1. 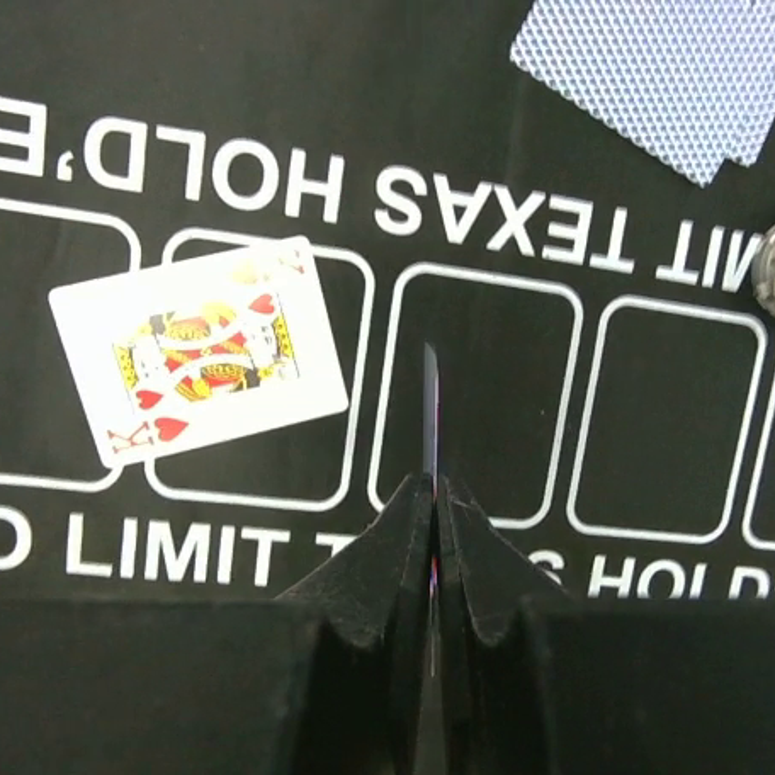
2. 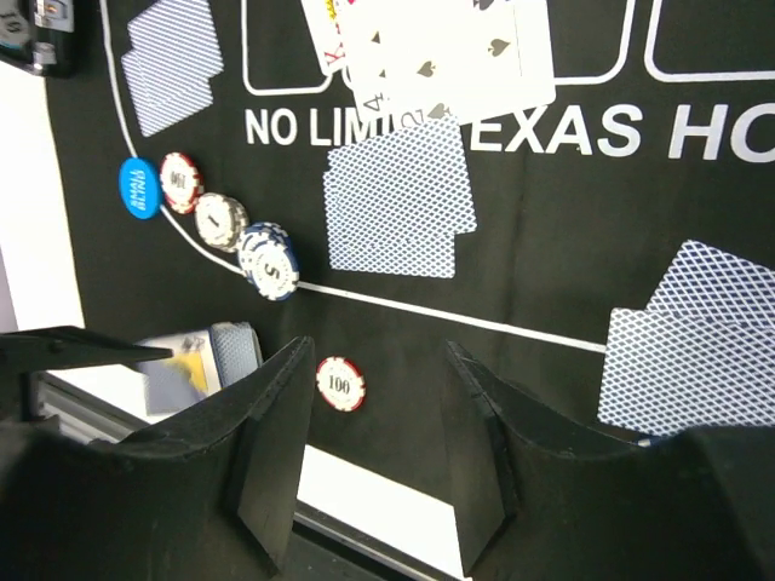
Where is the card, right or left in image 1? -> left
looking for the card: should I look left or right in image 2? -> right
